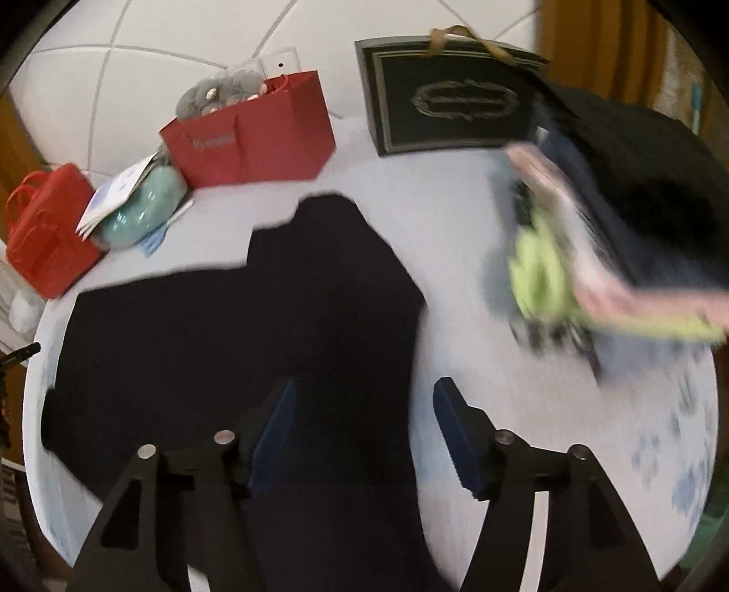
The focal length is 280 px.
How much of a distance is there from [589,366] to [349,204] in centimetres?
32.1

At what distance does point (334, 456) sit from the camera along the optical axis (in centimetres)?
20.0

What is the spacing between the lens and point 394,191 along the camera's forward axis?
0.339 metres

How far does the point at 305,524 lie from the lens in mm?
173

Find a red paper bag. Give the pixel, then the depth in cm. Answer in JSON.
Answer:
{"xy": [254, 136], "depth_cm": 31.2}

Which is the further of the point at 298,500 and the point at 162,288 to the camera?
the point at 162,288

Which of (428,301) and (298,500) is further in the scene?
(428,301)

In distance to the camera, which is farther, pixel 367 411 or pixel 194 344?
pixel 194 344

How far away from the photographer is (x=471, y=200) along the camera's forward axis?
0.315 m

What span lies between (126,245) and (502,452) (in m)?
0.610

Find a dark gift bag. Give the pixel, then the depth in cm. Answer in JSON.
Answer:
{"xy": [452, 104], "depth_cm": 30.6}

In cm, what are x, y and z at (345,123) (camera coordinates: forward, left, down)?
(46.8, 3.2, -36.8)

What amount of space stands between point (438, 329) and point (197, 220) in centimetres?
39.7

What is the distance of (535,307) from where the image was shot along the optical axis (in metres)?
0.170

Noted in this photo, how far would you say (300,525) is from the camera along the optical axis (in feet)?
0.567

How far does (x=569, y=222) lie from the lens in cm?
14.8

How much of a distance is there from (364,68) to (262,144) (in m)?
0.176

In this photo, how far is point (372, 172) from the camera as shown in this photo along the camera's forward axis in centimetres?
36.7

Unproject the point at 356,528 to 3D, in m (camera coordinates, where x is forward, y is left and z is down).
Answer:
(0.169, 0.004, 0.170)
